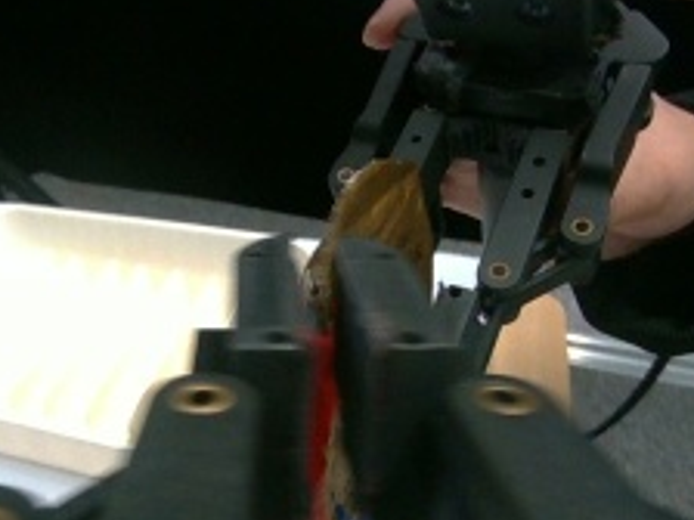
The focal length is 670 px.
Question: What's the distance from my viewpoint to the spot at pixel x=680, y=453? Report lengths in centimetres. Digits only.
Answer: 128

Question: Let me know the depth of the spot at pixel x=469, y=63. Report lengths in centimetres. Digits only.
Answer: 21

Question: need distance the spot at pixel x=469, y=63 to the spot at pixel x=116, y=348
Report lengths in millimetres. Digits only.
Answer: 261

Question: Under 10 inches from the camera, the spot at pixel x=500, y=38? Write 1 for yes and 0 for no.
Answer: 1

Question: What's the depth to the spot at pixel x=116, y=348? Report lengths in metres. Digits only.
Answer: 0.37

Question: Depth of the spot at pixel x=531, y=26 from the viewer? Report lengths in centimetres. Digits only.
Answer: 19

